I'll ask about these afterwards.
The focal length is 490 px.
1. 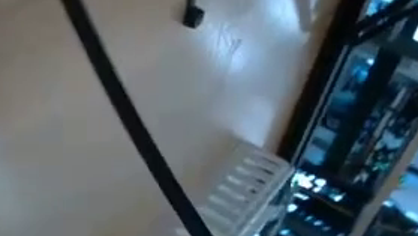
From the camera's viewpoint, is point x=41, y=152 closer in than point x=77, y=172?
yep
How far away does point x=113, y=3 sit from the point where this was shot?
16.8 centimetres
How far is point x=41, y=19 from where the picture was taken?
13.8 centimetres
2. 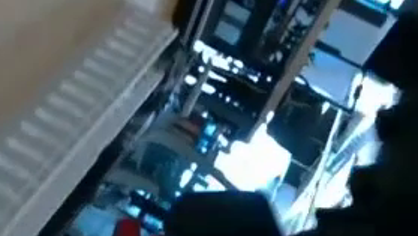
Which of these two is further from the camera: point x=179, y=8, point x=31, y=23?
point x=179, y=8
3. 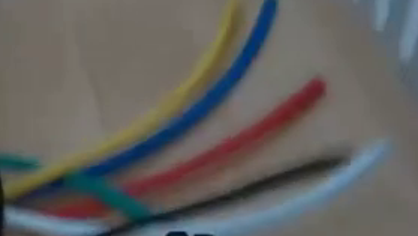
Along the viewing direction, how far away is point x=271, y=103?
18.6 centimetres
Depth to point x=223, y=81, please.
18.6 centimetres
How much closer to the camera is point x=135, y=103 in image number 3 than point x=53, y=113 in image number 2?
9.6 centimetres
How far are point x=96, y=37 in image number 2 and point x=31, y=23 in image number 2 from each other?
9.0 centimetres
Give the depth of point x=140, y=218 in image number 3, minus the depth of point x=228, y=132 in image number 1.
-20.7 centimetres
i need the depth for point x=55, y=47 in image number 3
21.1 centimetres
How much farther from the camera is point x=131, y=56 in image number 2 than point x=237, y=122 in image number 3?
16.0 centimetres
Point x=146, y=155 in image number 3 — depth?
17.8 centimetres
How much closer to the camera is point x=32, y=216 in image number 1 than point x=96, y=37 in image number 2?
16.5 centimetres
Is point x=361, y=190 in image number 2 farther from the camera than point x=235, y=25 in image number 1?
nope
